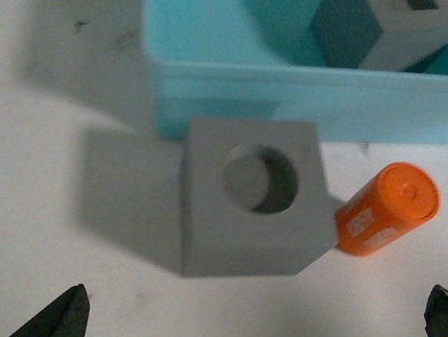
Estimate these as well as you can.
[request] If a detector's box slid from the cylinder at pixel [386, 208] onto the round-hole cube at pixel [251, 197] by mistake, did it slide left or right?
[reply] left
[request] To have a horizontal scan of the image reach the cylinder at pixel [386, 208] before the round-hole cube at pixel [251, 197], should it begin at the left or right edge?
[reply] right
